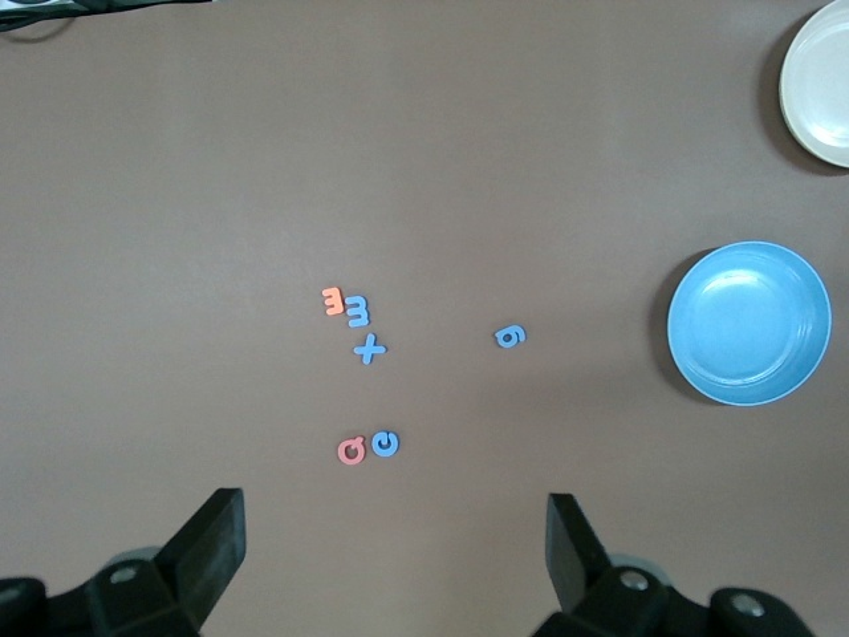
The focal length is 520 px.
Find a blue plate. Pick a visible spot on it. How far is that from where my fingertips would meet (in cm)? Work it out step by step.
Where the fingertips would meet: at (396, 518), depth ≈ 16.4 cm
Blue plate: at (750, 311), depth ≈ 62.6 cm
Ahead = object depth − fingertip depth = 62.6 − 16.4 = 46.2 cm
Right of the fingertips ≈ 40.5 cm
Down from the fingertips ≈ -7.8 cm
Distance = √(ahead² + right² + down²) = √(46.2² + 40.5² + (-7.8)²) = 61.9 cm
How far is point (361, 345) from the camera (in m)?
0.635
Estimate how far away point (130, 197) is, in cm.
62.1
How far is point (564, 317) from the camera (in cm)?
63.3
